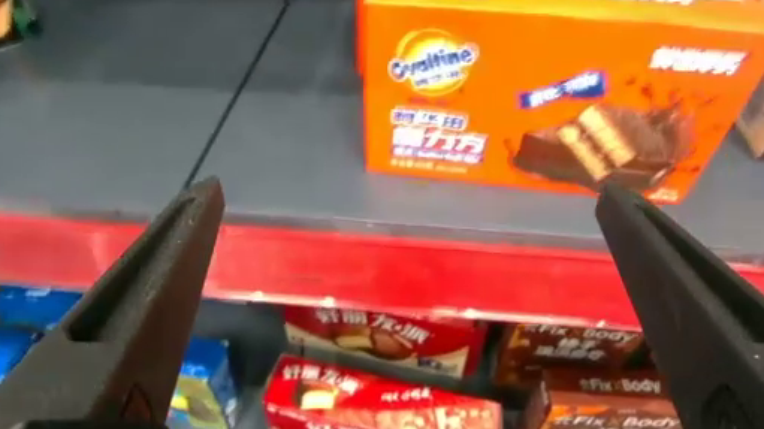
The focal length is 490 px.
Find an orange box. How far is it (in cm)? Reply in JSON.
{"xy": [558, 85], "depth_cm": 23.3}
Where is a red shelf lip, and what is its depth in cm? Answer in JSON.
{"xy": [408, 275], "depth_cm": 25.8}
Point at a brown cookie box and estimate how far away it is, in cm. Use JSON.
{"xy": [538, 346], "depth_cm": 56.1}
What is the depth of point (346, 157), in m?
0.30
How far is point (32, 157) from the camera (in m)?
0.30
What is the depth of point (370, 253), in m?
0.26
